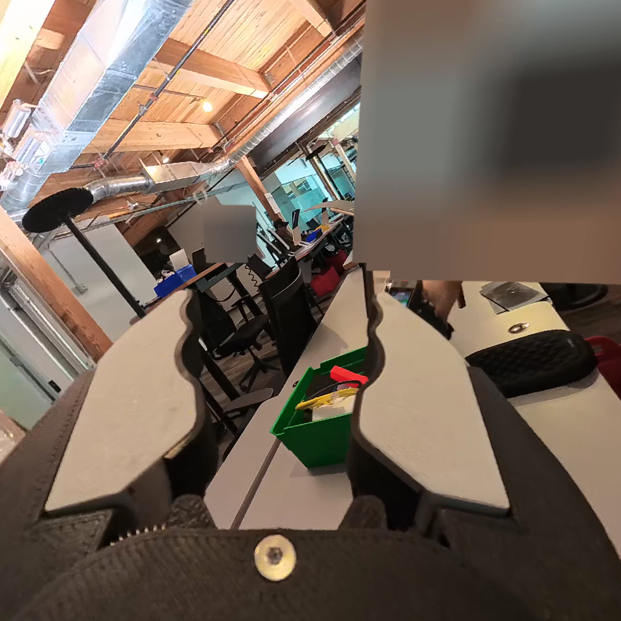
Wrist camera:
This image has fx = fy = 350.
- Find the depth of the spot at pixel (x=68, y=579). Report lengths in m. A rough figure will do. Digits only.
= 0.04
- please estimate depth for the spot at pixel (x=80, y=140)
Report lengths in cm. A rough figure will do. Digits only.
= 269
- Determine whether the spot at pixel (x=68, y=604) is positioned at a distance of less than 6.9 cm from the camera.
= Yes
